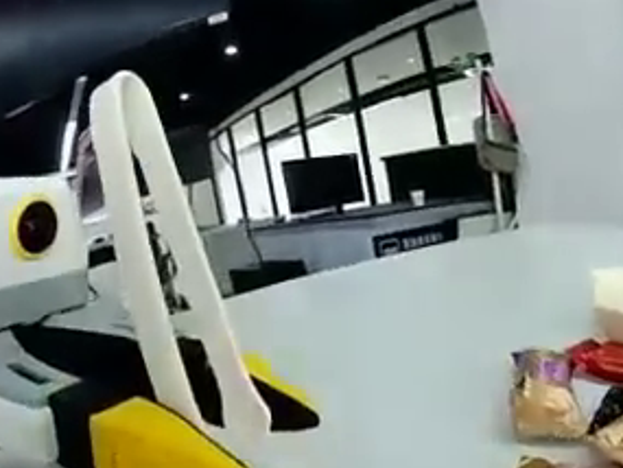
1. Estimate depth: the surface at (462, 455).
Approximately 0.166 meters
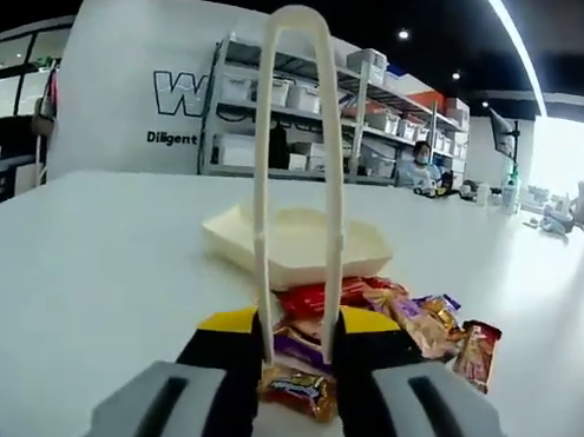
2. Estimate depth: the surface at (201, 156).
Approximately 2.334 meters
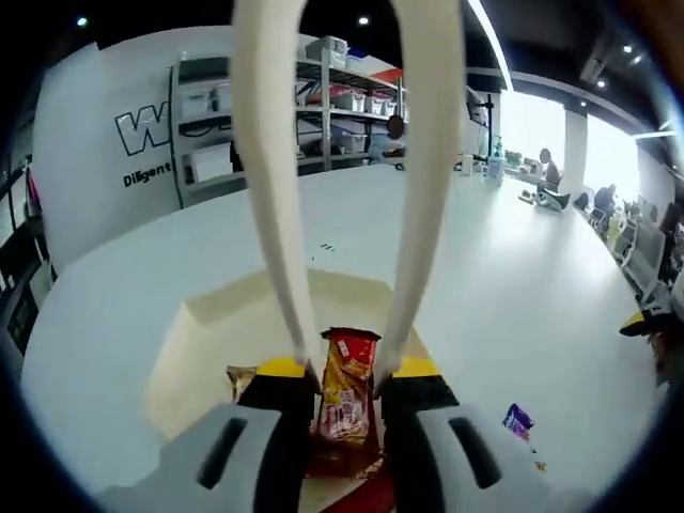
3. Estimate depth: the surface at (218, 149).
Approximately 1.527 meters
